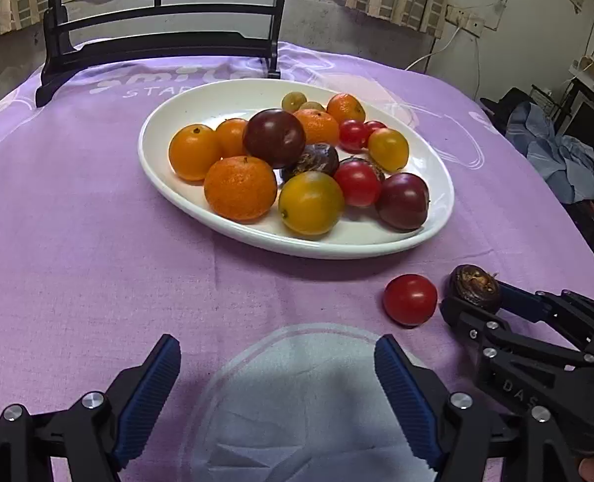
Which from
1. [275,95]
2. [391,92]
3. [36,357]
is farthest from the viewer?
[391,92]

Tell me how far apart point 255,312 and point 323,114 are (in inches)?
6.77

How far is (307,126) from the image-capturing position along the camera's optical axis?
23.2cm

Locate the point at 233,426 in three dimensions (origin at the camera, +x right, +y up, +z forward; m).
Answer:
(-0.028, -0.084, 0.118)

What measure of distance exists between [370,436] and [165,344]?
10.7 cm

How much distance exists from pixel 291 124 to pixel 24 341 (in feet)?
0.690

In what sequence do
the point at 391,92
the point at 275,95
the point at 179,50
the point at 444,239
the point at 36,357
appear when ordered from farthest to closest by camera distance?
the point at 391,92
the point at 179,50
the point at 275,95
the point at 444,239
the point at 36,357

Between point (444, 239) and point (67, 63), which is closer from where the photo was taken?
point (444, 239)

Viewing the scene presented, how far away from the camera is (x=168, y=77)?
34.1 centimetres

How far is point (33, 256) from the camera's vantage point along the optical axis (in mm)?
145

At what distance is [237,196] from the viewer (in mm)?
169

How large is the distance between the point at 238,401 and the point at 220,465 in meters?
0.033

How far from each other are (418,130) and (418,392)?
34.5cm

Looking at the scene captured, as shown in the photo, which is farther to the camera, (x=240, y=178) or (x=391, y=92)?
(x=391, y=92)

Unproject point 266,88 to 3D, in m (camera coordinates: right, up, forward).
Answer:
(-0.032, 0.169, 0.305)

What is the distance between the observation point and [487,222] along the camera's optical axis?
261 mm

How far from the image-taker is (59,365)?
0.111 m

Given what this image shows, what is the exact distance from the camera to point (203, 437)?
11.1 centimetres

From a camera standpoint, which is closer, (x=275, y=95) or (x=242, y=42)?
(x=275, y=95)

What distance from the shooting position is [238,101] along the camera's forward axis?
0.959 feet

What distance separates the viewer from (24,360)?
0.105m

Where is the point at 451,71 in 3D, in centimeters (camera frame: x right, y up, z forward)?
(63.4, 69.6, 98.4)

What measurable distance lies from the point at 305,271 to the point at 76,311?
0.138 m
